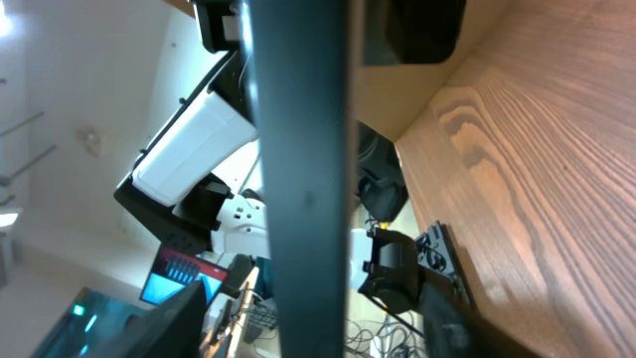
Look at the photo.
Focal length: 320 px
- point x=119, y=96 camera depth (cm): 263
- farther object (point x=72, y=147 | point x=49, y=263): point x=49, y=263
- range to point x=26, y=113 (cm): 273
